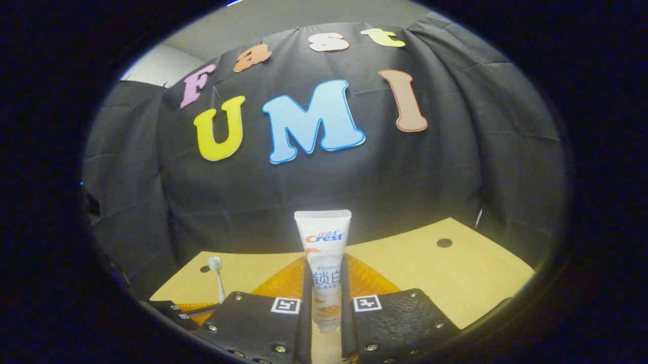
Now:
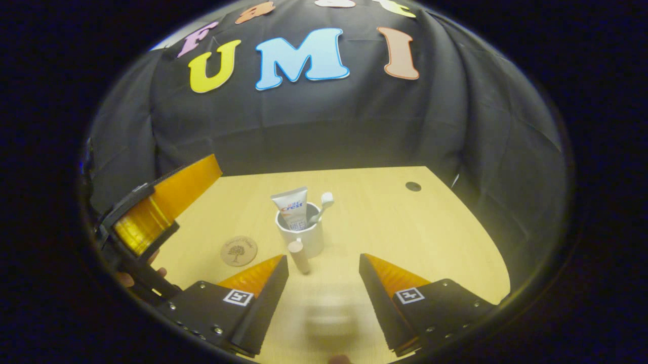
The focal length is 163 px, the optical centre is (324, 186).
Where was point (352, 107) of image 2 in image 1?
[372, 176]
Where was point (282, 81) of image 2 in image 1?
[297, 152]
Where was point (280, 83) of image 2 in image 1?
[295, 156]
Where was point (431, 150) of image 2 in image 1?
[452, 200]
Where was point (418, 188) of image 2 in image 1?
[449, 243]
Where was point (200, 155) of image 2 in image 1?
[218, 230]
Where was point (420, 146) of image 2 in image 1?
[441, 199]
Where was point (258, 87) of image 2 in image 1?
[272, 160]
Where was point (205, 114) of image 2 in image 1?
[219, 186]
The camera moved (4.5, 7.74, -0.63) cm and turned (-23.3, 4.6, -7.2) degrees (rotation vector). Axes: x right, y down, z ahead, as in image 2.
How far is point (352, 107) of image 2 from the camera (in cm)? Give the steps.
Same point in image 1: (372, 176)
Lens distortion: too large to triangulate
Depth by eye ≈ 51.2 cm
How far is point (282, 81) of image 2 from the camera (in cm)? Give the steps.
Same point in image 1: (297, 152)
Lens distortion: too large to triangulate
Depth by eye ≈ 46.0 cm
